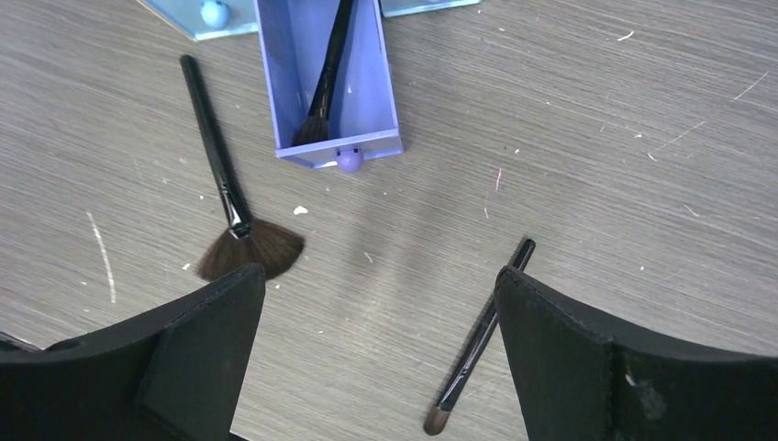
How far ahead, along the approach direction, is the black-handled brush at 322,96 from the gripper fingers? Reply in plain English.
Along where the gripper points, the separation between its tips and the black-handled brush at 322,96 is 163 mm.
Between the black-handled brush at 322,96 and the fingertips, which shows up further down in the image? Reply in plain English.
The fingertips are further down in the image.
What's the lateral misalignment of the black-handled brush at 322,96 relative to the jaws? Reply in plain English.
The arm's lateral step to align the jaws with the black-handled brush at 322,96 is 39 mm to the left.
